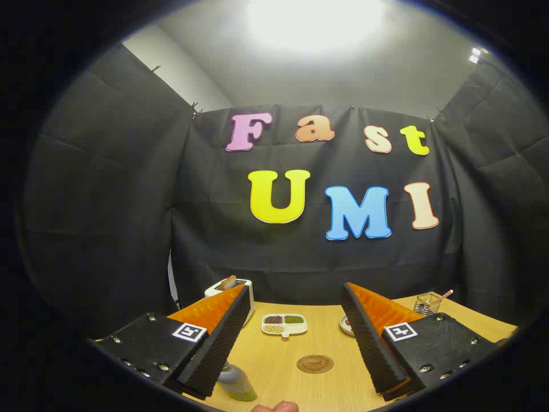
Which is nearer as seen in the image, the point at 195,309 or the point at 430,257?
the point at 195,309

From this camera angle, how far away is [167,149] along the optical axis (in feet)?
2.913

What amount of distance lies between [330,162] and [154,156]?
932mm

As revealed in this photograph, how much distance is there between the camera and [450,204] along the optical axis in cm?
66.2

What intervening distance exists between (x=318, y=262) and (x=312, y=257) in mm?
40

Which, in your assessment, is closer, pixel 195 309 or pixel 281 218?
pixel 195 309

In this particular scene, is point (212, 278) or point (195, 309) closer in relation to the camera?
point (195, 309)

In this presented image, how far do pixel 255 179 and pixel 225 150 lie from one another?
28.8 cm

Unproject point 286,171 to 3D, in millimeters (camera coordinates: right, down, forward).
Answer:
(55, -189, 881)

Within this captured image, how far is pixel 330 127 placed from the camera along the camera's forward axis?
0.894 m

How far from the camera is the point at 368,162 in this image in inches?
32.37

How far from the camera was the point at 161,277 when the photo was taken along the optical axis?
0.790 meters

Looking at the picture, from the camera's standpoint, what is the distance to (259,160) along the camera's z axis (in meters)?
0.919

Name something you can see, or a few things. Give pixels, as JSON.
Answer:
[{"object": "wire basket", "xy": [429, 302]}, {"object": "small bottle", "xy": [235, 383]}, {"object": "round brown coaster", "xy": [315, 364]}, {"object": "wooden table", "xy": [281, 360]}, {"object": "white toaster-like box", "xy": [229, 286]}]

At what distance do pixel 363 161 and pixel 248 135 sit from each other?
2.104 ft

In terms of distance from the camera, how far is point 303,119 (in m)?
0.927

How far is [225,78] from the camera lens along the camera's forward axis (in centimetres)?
141.9

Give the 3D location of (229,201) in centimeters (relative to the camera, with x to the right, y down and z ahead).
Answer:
(-22.7, -2.5, 89.9)
